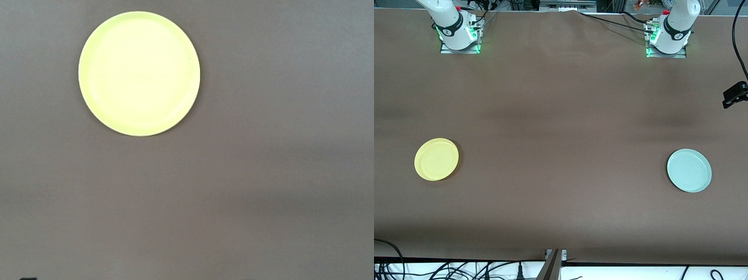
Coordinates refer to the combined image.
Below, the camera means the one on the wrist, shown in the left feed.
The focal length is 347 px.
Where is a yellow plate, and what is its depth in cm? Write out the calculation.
Location: (138, 72)
Opposite edges: (139, 12), (139, 137)
Size in the image = 137 - 12 = 125 px
Physical size ≈ 18.9 cm
Distance from the camera = focal length · physical size / size in the image = 347 · 18.9 / 125 = 52.5 cm
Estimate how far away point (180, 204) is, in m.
0.604
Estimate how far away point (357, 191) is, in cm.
59.8
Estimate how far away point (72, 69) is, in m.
0.543
